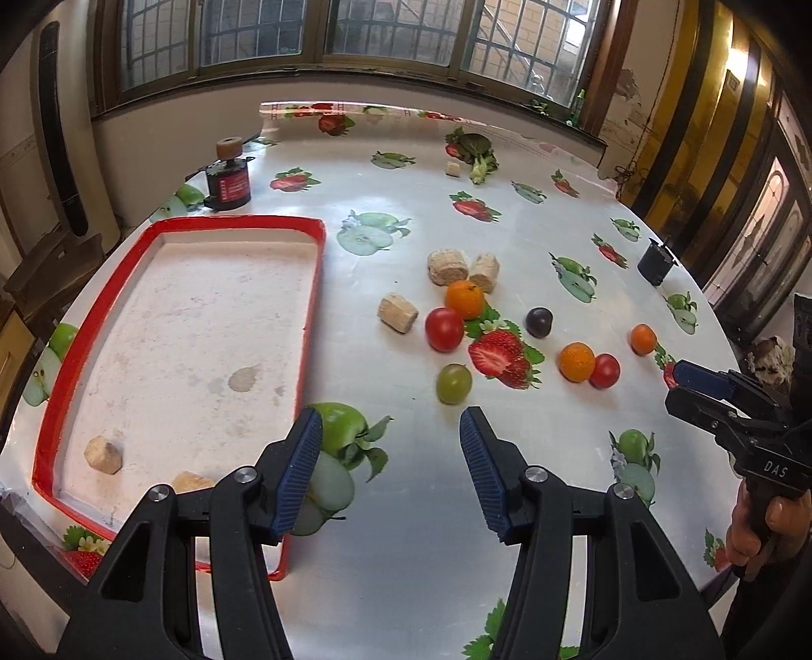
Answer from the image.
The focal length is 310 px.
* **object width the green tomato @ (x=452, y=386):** 1 inch
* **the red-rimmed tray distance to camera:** 9 inches
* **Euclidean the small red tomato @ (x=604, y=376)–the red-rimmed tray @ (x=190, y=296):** 15 inches
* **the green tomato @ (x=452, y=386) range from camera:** 8 inches
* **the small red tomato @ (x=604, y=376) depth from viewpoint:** 9 inches
